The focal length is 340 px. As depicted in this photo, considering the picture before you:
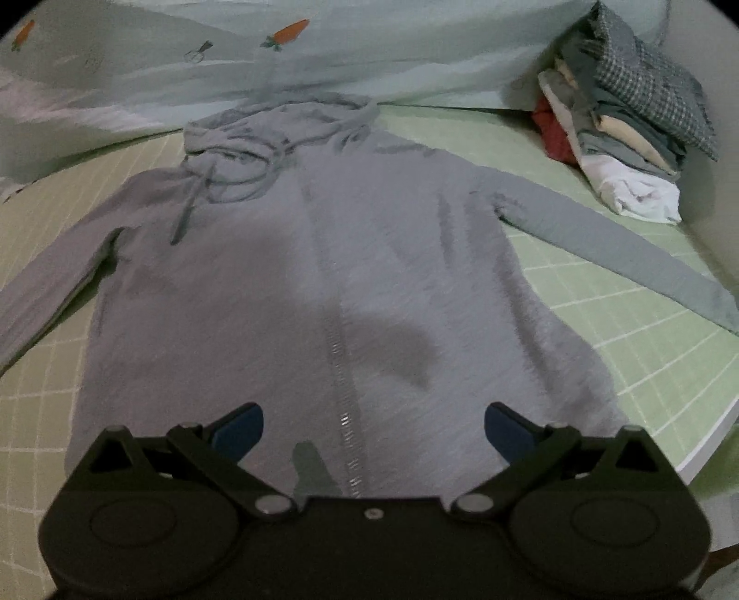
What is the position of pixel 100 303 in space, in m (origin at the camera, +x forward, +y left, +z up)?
(0.216, 0.229, 0.018)

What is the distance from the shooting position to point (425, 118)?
0.503 meters

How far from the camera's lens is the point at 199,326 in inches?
8.43

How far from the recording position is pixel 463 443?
185mm

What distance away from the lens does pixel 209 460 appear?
0.221ft

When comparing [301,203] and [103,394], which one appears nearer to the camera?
[103,394]

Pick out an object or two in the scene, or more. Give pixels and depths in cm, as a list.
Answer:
- green grid mat (647, 333): 26.2 cm
- grey zip hoodie (324, 277): 25.0 cm

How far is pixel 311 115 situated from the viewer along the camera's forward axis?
1.352 ft

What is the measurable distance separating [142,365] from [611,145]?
2.090ft

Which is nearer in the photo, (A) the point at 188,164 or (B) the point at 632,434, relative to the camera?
(B) the point at 632,434

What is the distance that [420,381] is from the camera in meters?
0.208

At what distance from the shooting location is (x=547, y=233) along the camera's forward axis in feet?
1.087

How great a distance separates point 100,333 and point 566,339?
358 mm

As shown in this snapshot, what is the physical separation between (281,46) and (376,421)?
0.485 meters

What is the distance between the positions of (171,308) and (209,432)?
172 millimetres

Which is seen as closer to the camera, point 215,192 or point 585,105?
point 215,192

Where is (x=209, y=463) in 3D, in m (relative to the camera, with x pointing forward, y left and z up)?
(0.066, 0.038, -0.032)

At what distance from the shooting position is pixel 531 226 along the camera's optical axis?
0.334 m
